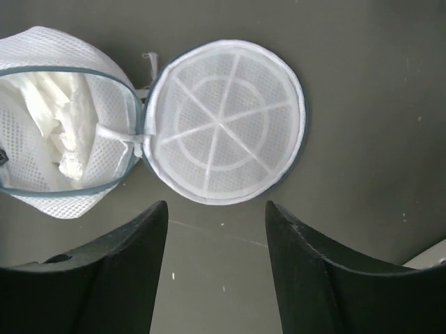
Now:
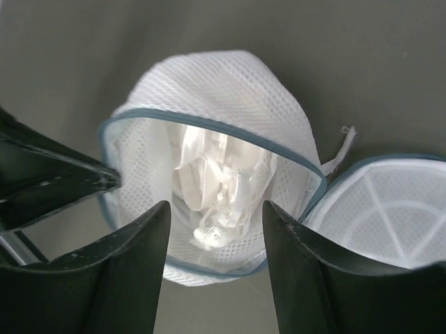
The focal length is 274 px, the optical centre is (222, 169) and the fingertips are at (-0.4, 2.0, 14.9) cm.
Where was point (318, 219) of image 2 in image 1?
[151, 122]
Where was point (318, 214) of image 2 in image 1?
[150, 119]
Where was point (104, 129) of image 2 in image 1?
out of view
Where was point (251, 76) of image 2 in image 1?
[42, 37]
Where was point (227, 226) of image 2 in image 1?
[72, 147]
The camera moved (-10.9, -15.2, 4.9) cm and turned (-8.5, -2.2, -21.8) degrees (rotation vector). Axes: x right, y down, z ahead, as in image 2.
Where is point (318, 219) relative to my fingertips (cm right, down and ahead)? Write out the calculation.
Match in image 1: (151, 122)
Lens distortion: small
Without the rotation = (151, 122) rotated by (8.5, 2.2, 21.8) degrees = (190, 58)
Shift in y = 58 − 219 = -161 px
Pixels from centre = 58 − 169 = -111 px
Depth = (focal length × move down − pixels from centre × move ahead) ÷ shift = (274 × (-15.2) − (-111) × 4.9) ÷ (-161) = (-4164.8 − (-543.9)) ÷ (-161) = -3620.9 ÷ (-161) = 22.5 cm
Right of the camera = (x − centre x) × depth ÷ focal length = (318 − 222) × 22.5 ÷ 274 = 7.9 cm
Down from the camera = (y − centre y) × depth ÷ focal length = (219 − 169) × 22.5 ÷ 274 = 4.1 cm
From the fingertips = (right, down, depth) − fingertips = (7.9, 4.1, 22.5) − (-0.4, 2.0, 14.9) = (8.3, 2.1, 7.6) cm
If I closed now, would that point be between the fingertips? no
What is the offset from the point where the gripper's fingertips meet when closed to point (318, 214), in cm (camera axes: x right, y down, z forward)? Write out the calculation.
Match in image 1: (150, 119)
Lens distortion: small
Without the rotation = (150, 119) rotated by (8.5, 2.2, 21.8) degrees = (190, 55)
Shift in y = 55 − 214 = -159 px
Pixels from centre = 55 − 169 = -114 px
Depth = (focal length × move down − pixels from centre × move ahead) ÷ shift = (274 × (-15.2) − (-114) × 4.9) ÷ (-159) = (-4164.8 − (-558.6)) ÷ (-159) = -3606.2 ÷ (-159) = 22.7 cm
Right of the camera = (x − centre x) × depth ÷ focal length = (318 − 222) × 22.7 ÷ 274 = 8.0 cm
Down from the camera = (y − centre y) × depth ÷ focal length = (214 − 169) × 22.7 ÷ 274 = 3.7 cm
From the fingertips = (right, down, depth) − fingertips = (8.0, 3.7, 22.7) − (-0.4, 2.0, 14.9) = (8.4, 1.7, 7.8) cm
If I closed now, would that point be between the fingertips? no
